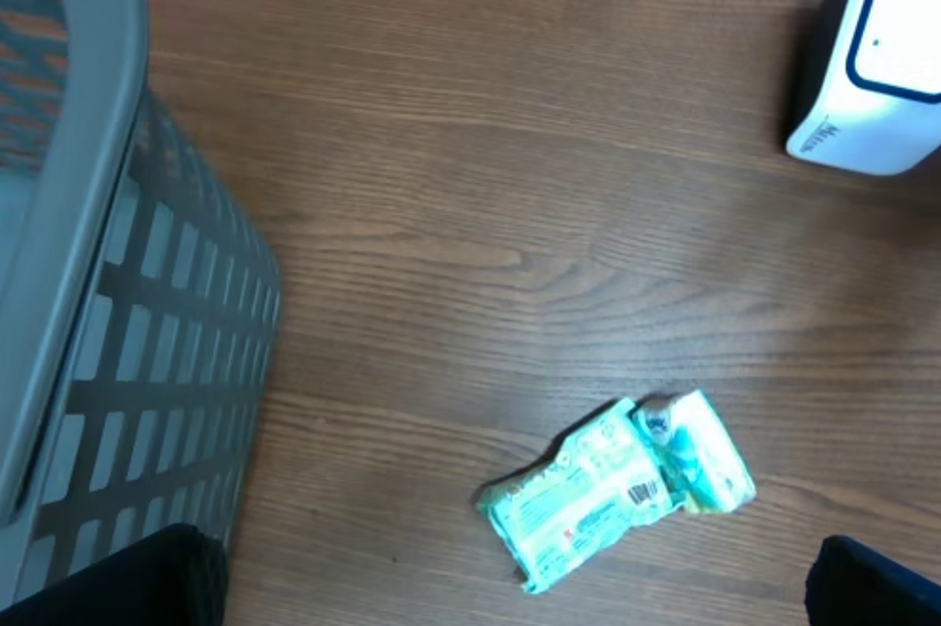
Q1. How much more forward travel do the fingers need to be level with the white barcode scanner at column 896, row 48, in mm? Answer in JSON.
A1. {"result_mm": 347}

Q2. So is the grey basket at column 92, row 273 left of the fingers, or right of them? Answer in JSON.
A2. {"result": "left"}

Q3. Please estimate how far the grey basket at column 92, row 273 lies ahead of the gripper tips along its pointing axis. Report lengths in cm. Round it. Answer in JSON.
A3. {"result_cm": 8}

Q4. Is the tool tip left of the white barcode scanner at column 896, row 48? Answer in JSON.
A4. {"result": true}

